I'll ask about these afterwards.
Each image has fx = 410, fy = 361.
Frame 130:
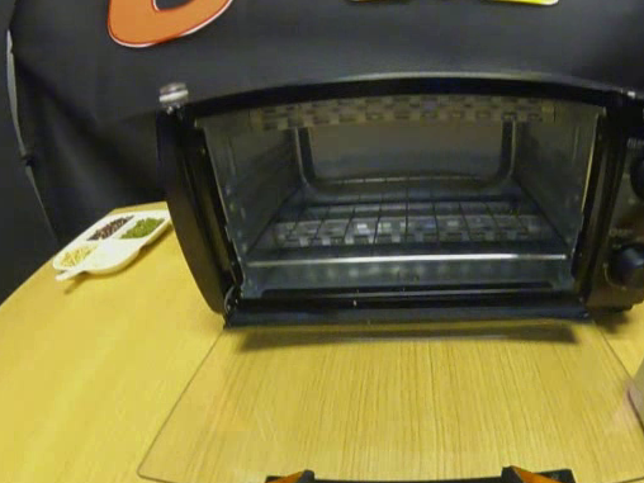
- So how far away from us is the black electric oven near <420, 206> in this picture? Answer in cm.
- Somewhere near 39.5 cm.
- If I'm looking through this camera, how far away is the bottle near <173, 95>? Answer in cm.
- Close to 36.1 cm.
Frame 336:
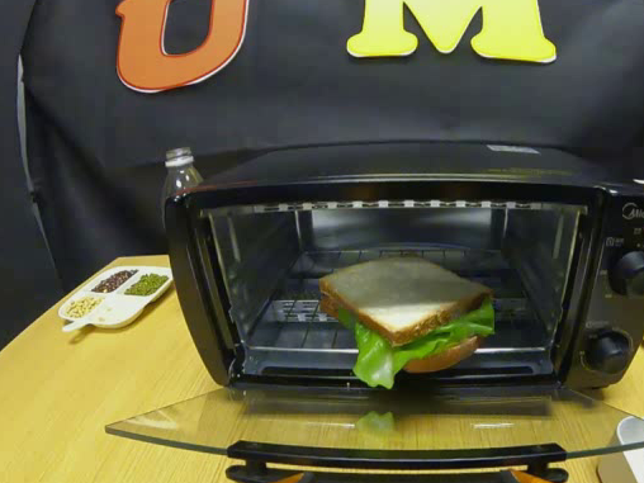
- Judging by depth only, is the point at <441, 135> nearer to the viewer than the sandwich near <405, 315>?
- nope
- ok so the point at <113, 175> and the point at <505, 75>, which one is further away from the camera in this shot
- The point at <113, 175> is more distant.
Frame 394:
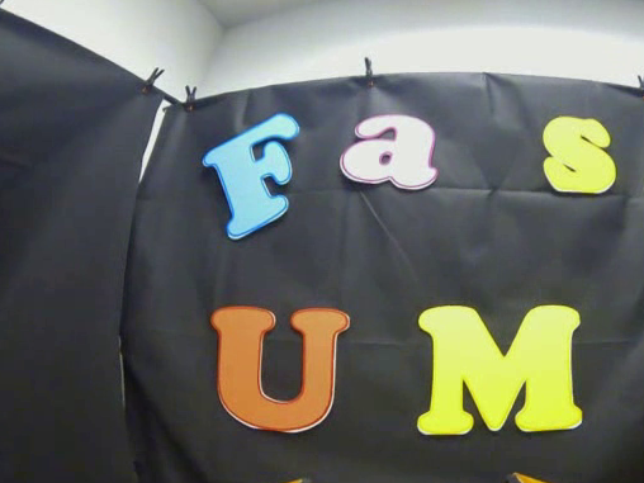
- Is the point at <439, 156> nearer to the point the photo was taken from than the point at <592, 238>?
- nope
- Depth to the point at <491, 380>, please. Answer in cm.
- Depth: 67.6 cm.
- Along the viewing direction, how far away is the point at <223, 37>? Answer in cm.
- It's about 189.2 cm away.
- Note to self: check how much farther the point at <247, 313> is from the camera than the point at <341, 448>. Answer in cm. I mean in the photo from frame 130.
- Just about 9.0 cm.
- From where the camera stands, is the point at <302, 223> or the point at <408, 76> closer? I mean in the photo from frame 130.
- It looks like the point at <408, 76> is nearer.
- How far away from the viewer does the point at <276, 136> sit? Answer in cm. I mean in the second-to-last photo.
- It's about 61.6 cm away.
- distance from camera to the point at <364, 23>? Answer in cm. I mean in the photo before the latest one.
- The camera is 55.8 cm from the point at <364, 23>.
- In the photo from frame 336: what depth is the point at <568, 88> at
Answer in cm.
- About 51.5 cm.
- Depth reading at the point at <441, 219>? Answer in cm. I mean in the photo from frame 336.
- Somewhere near 44.8 cm.
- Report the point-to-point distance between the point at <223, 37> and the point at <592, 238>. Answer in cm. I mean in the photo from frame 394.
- Around 205.6 cm.
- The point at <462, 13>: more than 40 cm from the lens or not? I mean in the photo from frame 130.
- yep
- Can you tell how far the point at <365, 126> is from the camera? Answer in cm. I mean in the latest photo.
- About 97.3 cm from the camera.
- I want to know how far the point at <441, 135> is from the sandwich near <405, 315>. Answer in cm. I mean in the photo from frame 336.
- I'd say 42.1 cm.
